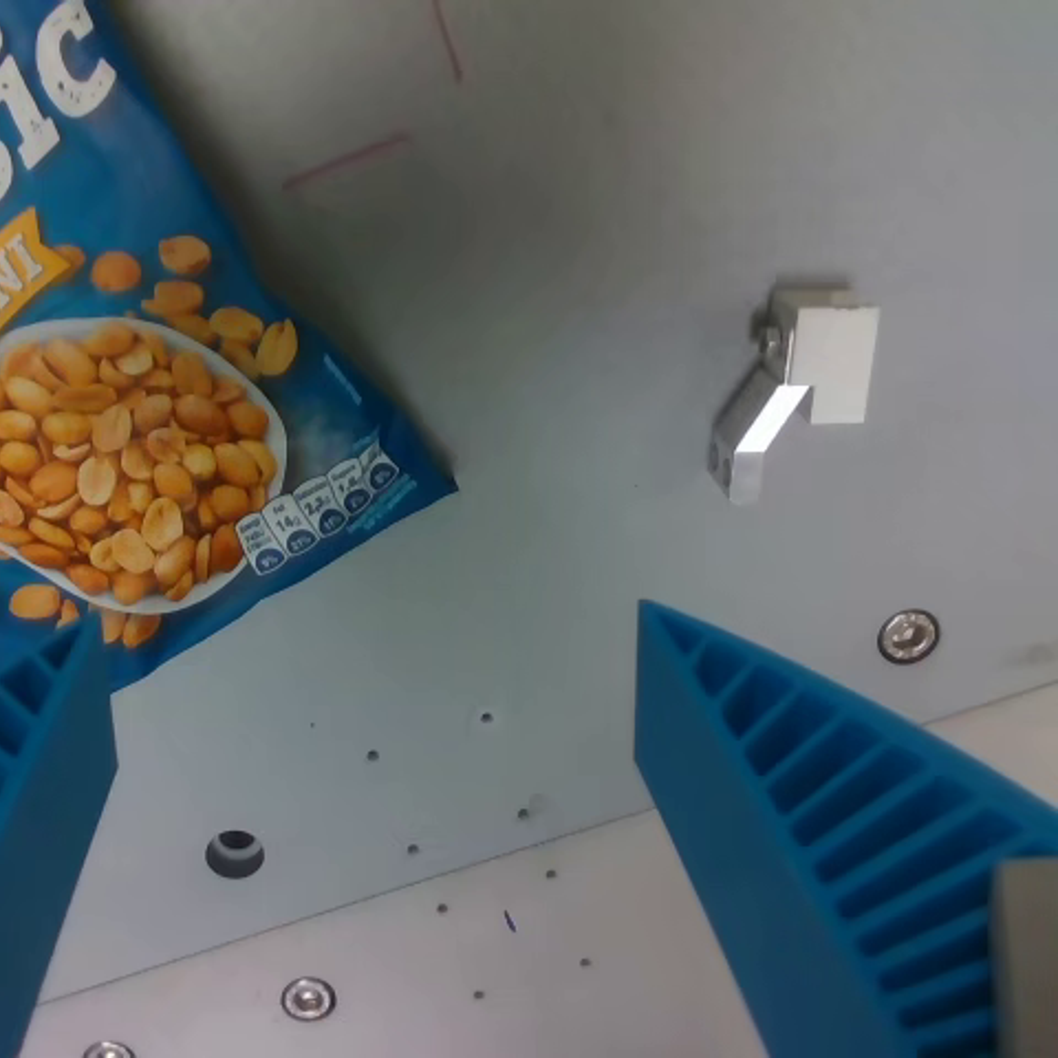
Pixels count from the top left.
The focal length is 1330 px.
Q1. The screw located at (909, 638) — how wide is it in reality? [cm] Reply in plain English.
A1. A grasp on the screw located at (909, 638) requires a jaw opening of about 1.8 centimetres.

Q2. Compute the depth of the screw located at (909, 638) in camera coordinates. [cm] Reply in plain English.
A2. The range from the camera to the screw located at (909, 638) is 39.0 centimetres.

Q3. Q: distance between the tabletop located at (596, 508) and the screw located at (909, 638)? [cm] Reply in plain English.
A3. The real-world distance between the tabletop located at (596, 508) and the screw located at (909, 638) is approximately 10.3 centimetres.

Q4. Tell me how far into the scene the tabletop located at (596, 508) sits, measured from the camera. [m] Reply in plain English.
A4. Looking through the camera, the tabletop located at (596, 508) is about 0.371 metres away.

